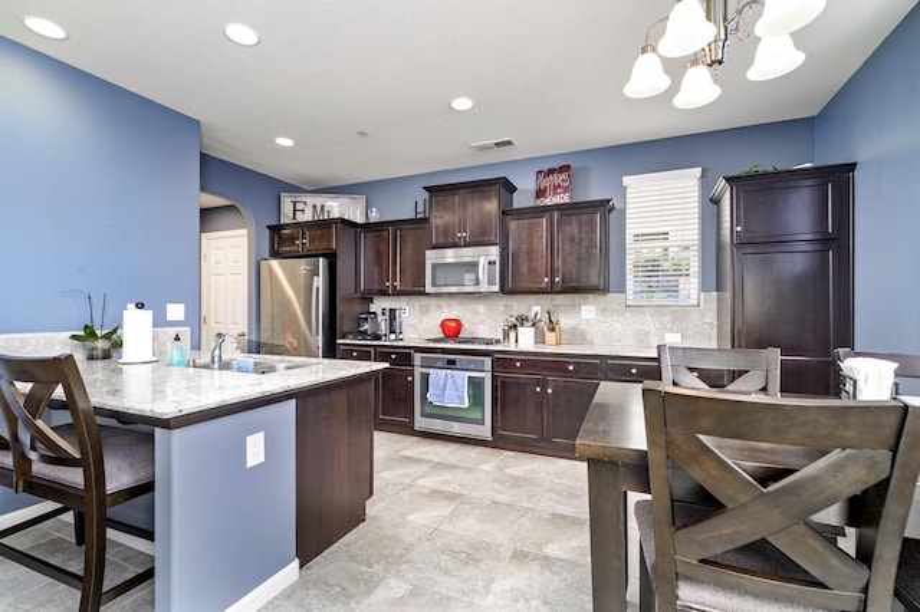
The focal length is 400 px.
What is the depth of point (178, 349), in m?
2.28
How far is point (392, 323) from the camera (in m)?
4.80
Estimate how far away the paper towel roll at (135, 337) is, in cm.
231.1
